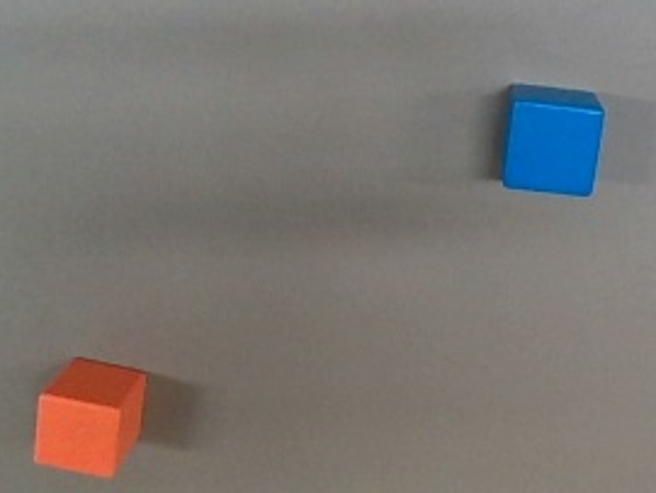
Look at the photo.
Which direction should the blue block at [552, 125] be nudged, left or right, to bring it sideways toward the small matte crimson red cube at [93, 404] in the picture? left
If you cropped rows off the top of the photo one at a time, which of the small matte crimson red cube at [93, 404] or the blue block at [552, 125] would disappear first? the blue block
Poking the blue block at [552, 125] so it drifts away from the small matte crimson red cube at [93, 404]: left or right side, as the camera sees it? left
